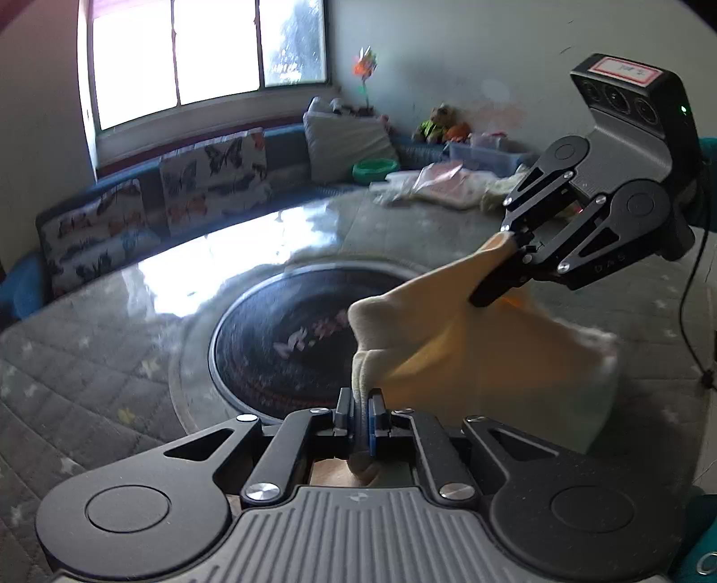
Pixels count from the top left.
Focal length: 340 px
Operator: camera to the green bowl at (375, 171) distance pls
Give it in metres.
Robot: 1.731 metres
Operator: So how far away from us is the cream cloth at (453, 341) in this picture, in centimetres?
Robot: 16.6 centimetres
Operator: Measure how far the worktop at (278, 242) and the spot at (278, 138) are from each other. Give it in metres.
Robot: 1.615 metres
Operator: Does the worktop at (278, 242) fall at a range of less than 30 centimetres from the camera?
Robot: nope
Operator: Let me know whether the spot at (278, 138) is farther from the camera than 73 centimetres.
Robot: yep
